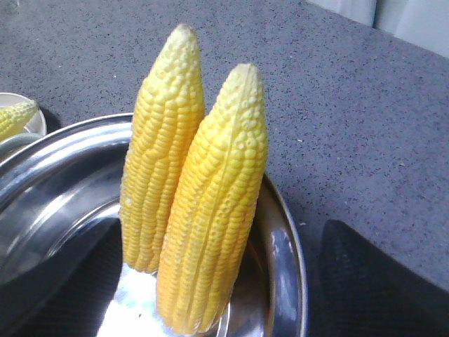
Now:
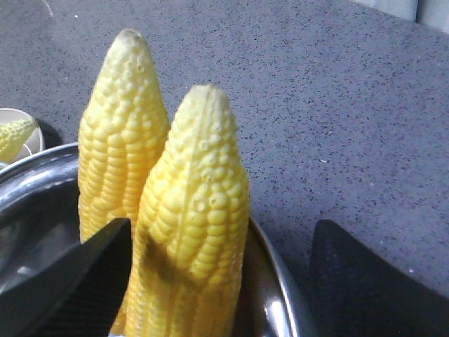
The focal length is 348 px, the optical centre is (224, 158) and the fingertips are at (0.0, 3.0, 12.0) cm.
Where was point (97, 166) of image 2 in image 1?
[154, 124]
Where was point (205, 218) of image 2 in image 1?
[243, 154]
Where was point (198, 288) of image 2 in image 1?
[231, 207]
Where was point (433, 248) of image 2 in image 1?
[385, 205]
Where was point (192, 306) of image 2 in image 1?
[226, 221]
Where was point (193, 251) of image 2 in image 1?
[232, 178]
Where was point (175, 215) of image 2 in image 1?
[223, 152]
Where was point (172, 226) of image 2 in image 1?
[220, 160]
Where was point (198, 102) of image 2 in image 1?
[242, 75]
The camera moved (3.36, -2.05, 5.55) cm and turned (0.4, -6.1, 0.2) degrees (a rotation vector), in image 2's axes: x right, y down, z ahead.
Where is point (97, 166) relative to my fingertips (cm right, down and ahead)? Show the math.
In image 1: (154, 124)
Lens distortion: small
With the camera's turn undone = (154, 124) rotated by (-0.4, 6.1, -0.2) degrees = (192, 127)
Disparity in x = 192 - 97 = 95 px
Pixels from centre = 192 - 224 = -32 px
Depth = (focal length * move right - pixels from centre * move ahead) / disparity = (348 * 3.36 - (-32) * 5.55) / 95 = (1169.28 - (-177.6)) / 95 = 1346.88 / 95 = 14.2 cm
Right of the camera = (x - centre x) * depth / focal length = (97 - 224) * 14.2 / 348 = -5.2 cm
Down from the camera = (y - centre y) * depth / focal length = (166 - 158) * 14.2 / 348 = 0.3 cm
From the fingertips = (right, down, depth) - fingertips = (-5.2, 0.3, 14.2) - (0.0, 3.0, 12.0) = (-5.2, -2.7, 2.2) cm
Between the fingers? no
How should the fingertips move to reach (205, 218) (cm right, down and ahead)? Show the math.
In image 1: (243, 154)
Lens distortion: small
With the camera's turn undone = (243, 154) rotated by (-0.4, 6.1, -0.2) degrees = (281, 156)
Disparity in x = 281 - 205 = 76 px
Pixels from centre = 281 - 224 = 57 px
Depth = (focal length * move right - pixels from centre * move ahead) / disparity = (348 * 3.36 - 57 * 5.55) / 76 = (1169.28 - 316.35) / 76 = 852.93 / 76 = 11.2 cm
Right of the camera = (x - centre x) * depth / focal length = (205 - 224) * 11.2 / 348 = -0.6 cm
Down from the camera = (y - centre y) * depth / focal length = (218 - 158) * 11.2 / 348 = 1.9 cm
From the fingertips = (right, down, depth) - fingertips = (-0.6, 1.9, 11.2) - (0.0, 3.0, 12.0) = (-0.6, -1.1, -0.8) cm
Between the fingers? maybe
